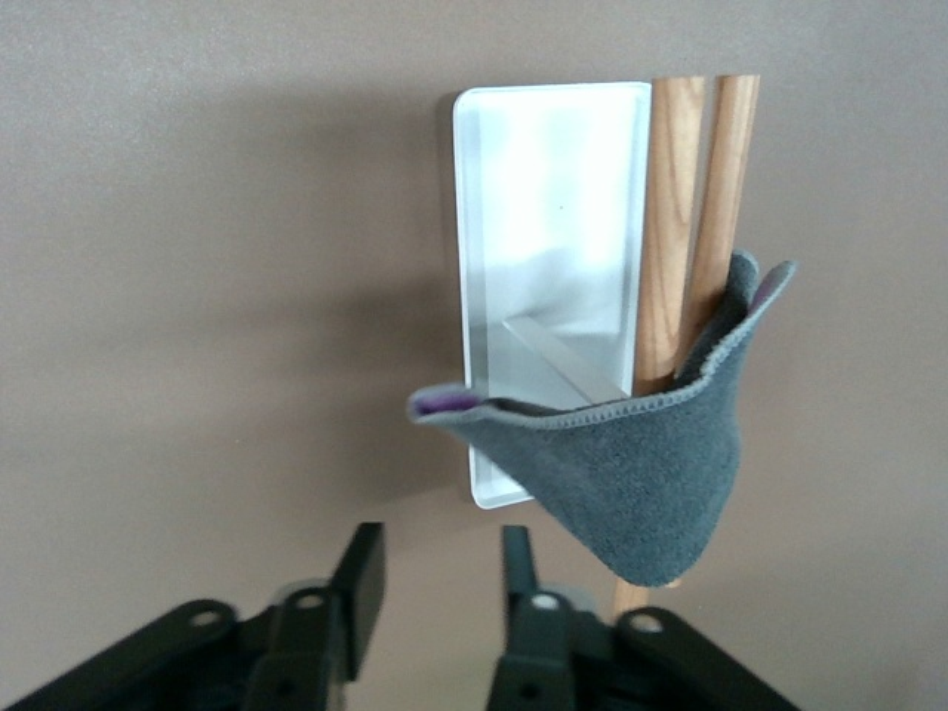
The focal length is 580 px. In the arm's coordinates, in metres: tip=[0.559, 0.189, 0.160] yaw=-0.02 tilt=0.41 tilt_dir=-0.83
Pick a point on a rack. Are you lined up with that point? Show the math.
Rack: pixel (548, 222)
Where the gripper would land: (371, 369)
Offset right in the picture: about 0.100 m
Offset up in the picture: about 0.073 m
Picture right, in the arm's axes = (cos(yaw), sin(yaw)) = (cos(-0.02), sin(-0.02)) = (1.000, -0.020)
Picture up, in the arm's axes = (-sin(yaw), cos(yaw)) = (0.020, 1.000)
Move = offset right * picture right + offset up * picture up = 0.100 * (1.000, -0.020) + 0.073 * (0.020, 1.000) = (0.101, 0.071) m
New position = tip + move = (0.559, 0.189) + (0.101, 0.071) = (0.660, 0.260) m
Distance to move = sqrt(0.101^2 + 0.071^2) = 0.123 m
Lined up (within 0.02 m)? 0.123 >= 0.02, so no
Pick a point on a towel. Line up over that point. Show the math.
Towel: pixel (637, 467)
Where the gripper would land: (371, 369)
Offset right in the picture: about 0.081 m
Offset up in the picture: about 0.004 m
Picture right, in the arm's axes = (cos(yaw), sin(yaw)) = (cos(-0.02), sin(-0.02)) = (1.000, -0.020)
Picture up, in the arm's axes = (-sin(yaw), cos(yaw)) = (0.020, 1.000)
Move = offset right * picture right + offset up * picture up = 0.081 * (1.000, -0.020) + 0.004 * (0.020, 1.000) = (0.081, 0.002) m
New position = tip + move = (0.559, 0.189) + (0.081, 0.002) = (0.640, 0.191) m
Distance to move = sqrt(0.081^2 + 0.002^2) = 0.081 m
Lined up before the move (within 0.02 m)? 0.081 >= 0.02, so no
